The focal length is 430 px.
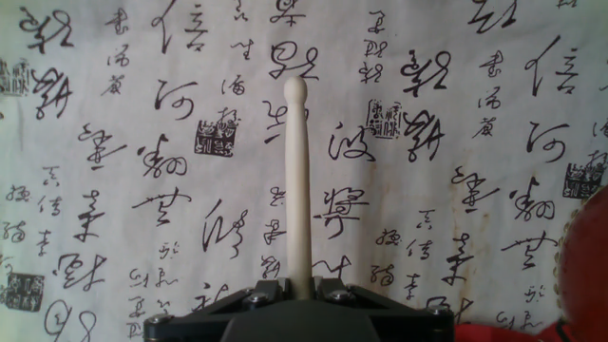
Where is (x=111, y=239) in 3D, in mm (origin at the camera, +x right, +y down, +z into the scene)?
(-159, 59, 351)

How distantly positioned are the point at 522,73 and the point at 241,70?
22.9 cm

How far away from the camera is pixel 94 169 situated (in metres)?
0.347

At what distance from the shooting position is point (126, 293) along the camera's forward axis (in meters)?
0.352

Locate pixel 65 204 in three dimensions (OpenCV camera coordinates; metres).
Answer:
(-0.196, 0.031, 0.349)

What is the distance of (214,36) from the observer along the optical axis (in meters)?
0.349

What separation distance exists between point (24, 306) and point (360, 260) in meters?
0.277

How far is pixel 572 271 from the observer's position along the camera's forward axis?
0.316 meters

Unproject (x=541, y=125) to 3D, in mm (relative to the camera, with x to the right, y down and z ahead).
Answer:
(191, -33, 352)

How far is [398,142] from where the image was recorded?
352mm

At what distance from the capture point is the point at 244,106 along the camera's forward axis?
350 millimetres

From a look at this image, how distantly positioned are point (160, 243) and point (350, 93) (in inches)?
7.80

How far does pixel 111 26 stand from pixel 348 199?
23.8 cm

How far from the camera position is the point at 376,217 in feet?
1.161

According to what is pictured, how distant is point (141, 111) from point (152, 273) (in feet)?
0.433

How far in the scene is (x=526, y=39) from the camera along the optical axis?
34.7 centimetres

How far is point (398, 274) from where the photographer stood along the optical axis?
1.165 feet

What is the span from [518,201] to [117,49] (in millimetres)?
350
